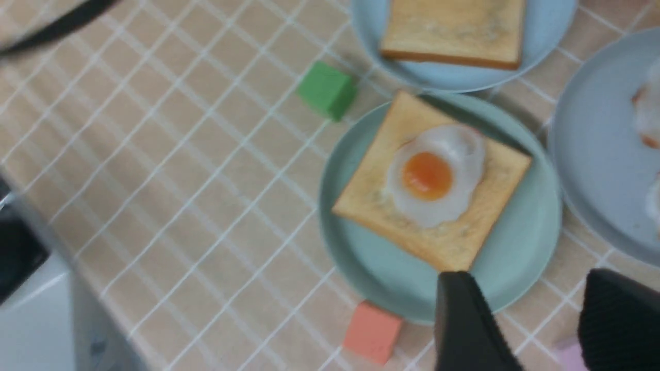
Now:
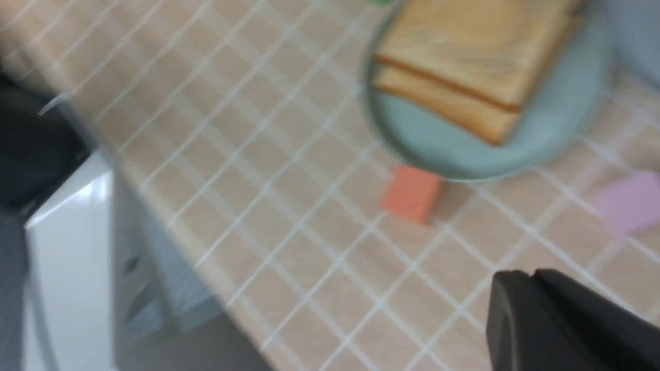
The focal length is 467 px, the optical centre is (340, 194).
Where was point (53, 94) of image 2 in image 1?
[6, 190]
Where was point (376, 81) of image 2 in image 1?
[336, 208]
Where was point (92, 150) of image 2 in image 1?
[47, 253]
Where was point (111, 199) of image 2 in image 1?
[68, 306]
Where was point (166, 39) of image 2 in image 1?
[122, 135]
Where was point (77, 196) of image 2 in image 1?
[34, 302]
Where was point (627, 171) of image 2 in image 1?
hidden
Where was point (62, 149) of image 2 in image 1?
[15, 260]
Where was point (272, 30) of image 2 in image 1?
[232, 134]
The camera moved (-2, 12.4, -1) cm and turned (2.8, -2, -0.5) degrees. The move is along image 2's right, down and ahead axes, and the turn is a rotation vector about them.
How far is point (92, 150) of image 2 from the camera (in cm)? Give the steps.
Same point in image 1: (47, 253)
Lens distortion: small
With the camera's turn undone = (47, 253) rotated by (-2.8, 2, 0.5) degrees = (67, 272)
Disparity in y = 272 - 150 = 122 px
Pixels from centre = 272 - 194 = 78 px
Depth = (focal length * move down - pixels from centre * move ahead) / disparity = (467 * 12.4 - 78 * (-1)) / 122 = (5790.8 - (-78)) / 122 = 5868.8 / 122 = 48.1 cm
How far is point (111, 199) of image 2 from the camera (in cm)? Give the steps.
Same point in image 1: (68, 306)
Lens distortion: small
With the camera's turn undone = (68, 306) rotated by (-2.8, 2, 0.5) degrees = (85, 326)
Disparity in y = 326 - 199 = 127 px
Pixels from centre = 326 - 194 = 132 px
Depth = (focal length * move down - pixels from centre * move ahead) / disparity = (467 * 12.4 - 132 * (-1)) / 127 = (5790.8 - (-132)) / 127 = 5922.8 / 127 = 46.6 cm
